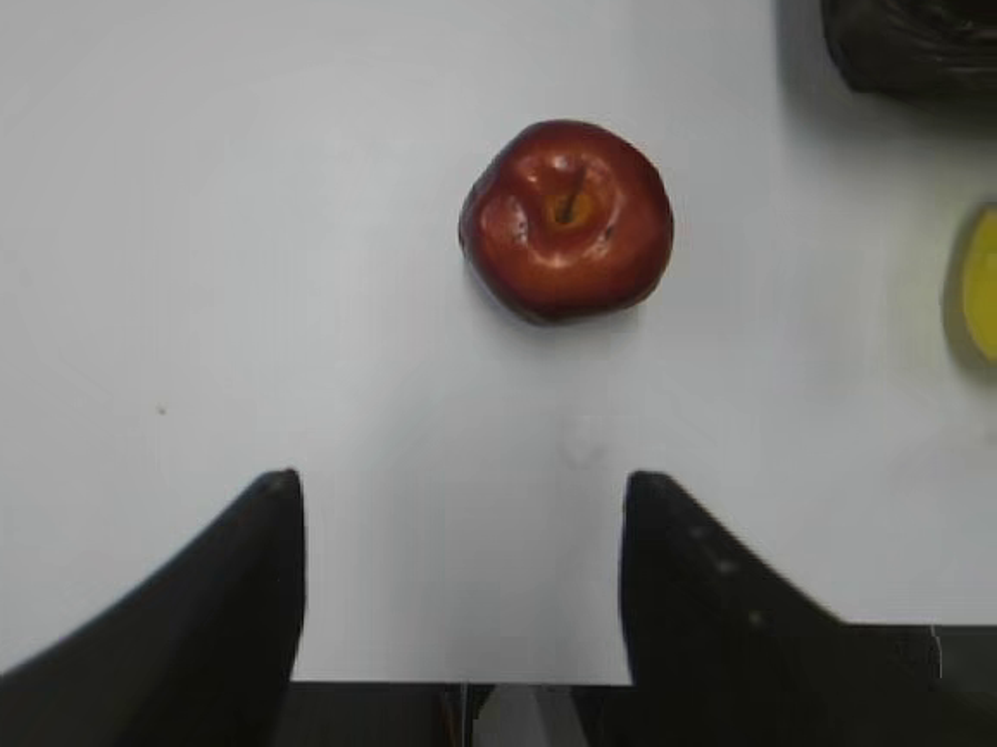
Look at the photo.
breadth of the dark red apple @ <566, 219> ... 7.3 centimetres.
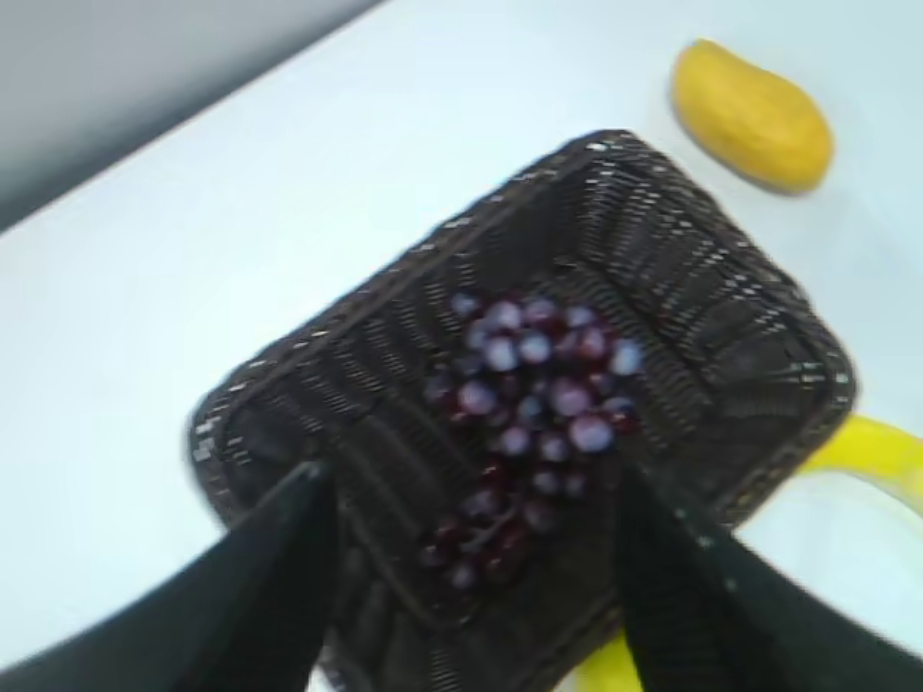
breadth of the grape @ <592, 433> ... 2.5 centimetres.
